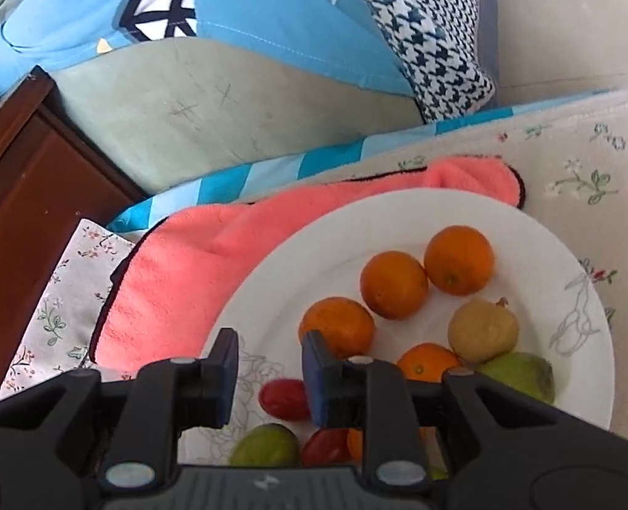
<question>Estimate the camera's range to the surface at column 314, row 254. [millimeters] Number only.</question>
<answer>253</answer>
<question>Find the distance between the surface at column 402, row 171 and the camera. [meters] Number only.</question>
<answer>0.277</answer>
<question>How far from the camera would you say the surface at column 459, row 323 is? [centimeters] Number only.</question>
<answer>17.6</answer>
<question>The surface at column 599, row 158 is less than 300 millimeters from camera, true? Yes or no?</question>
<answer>Yes</answer>
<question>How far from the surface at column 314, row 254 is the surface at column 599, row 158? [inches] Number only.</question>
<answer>6.7</answer>
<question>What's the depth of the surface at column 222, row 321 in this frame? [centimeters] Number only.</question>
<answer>25.4</answer>
